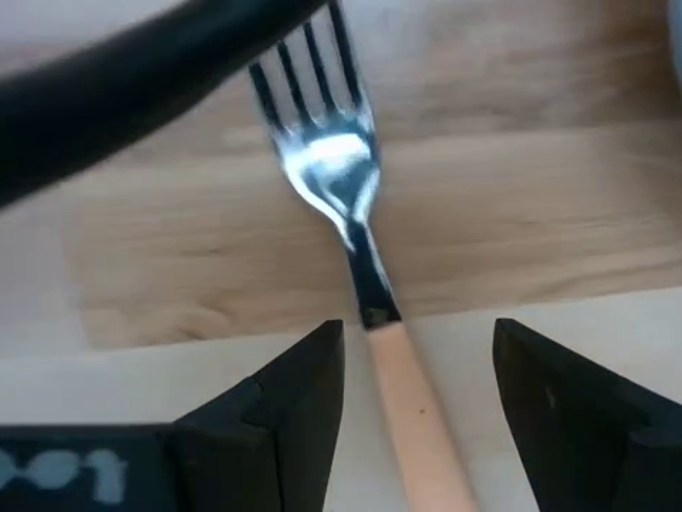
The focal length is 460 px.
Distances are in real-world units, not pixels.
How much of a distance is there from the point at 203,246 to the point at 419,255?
5.4 cm

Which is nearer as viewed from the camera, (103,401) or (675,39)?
(675,39)

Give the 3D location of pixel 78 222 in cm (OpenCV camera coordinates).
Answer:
(-6.3, -0.8, 11.7)

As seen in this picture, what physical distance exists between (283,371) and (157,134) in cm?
6.9

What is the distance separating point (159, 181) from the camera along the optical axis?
0.115 meters

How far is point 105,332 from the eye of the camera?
12.2 centimetres

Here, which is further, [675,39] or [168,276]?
[168,276]

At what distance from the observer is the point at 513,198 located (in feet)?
0.377

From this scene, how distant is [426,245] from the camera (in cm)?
11.7

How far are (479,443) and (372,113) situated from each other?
9.5 centimetres

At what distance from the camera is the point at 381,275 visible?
0.387ft

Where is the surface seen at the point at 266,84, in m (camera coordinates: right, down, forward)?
(-0.017, -0.041, 0.111)

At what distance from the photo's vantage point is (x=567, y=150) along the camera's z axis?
11.3 cm

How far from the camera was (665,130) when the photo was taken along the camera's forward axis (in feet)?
0.365

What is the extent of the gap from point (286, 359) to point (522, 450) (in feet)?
0.165

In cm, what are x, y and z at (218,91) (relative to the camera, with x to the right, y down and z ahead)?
(-2.9, -3.9, 11.2)

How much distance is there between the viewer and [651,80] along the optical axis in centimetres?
10.9

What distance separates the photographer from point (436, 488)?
129mm

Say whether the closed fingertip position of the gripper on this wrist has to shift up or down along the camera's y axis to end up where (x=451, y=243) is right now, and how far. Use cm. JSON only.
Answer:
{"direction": "up", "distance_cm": 2.3}

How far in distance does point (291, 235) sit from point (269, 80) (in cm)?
3.7

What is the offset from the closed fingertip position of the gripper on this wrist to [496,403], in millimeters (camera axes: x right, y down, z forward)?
(24, 21, 17)

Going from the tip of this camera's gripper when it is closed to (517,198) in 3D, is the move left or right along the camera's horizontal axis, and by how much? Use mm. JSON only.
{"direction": "right", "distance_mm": 25}

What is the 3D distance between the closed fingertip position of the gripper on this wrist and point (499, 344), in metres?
0.017

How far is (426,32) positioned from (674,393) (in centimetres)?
12.2
